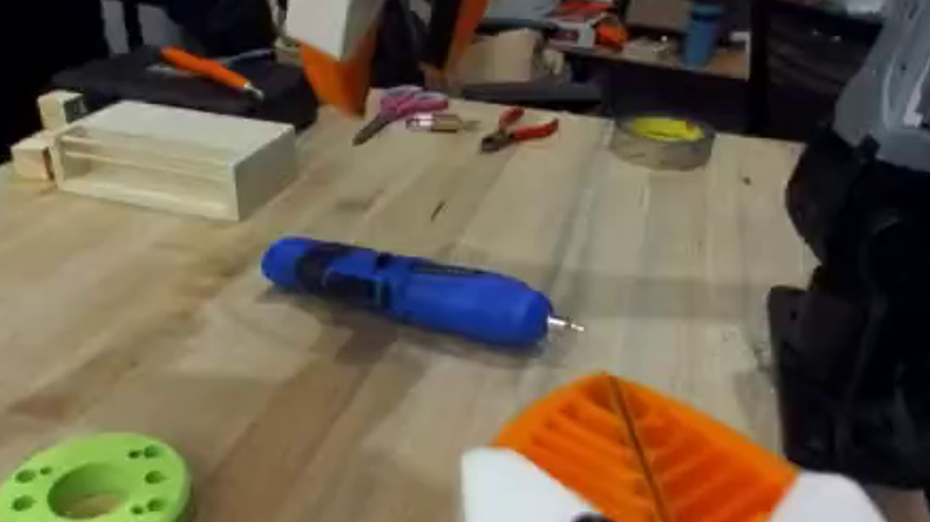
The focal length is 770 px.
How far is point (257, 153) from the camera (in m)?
0.660
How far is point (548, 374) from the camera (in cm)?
48.6
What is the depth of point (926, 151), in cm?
37.6
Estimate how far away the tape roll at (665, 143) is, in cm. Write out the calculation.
Physical span ≈ 10.4 cm
Opposite edges: (613, 137), (712, 148)
Span in the image = sqrt((712 - 613)^2 + (148 - 137)^2) = 100 px
Distance from the camera = focal length * physical span / span in the image = 770 * 10.4 / 100 = 80.1 cm
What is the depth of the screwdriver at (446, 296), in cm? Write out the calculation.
Physical span ≈ 22.2 cm
Opposite edges: (268, 252), (579, 330)
Span in the image = sqrt((579 - 268)^2 + (330 - 252)^2) = 321 px
Distance from the camera = focal length * physical span / span in the image = 770 * 22.2 / 321 = 53.3 cm
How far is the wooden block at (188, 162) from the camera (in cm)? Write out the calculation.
Physical span ≈ 21.0 cm
Opposite edges: (55, 142), (294, 178)
Span in the image = sqrt((294 - 55)^2 + (178 - 142)^2) = 242 px
Distance from the camera = focal length * physical span / span in the image = 770 * 21.0 / 242 = 66.8 cm
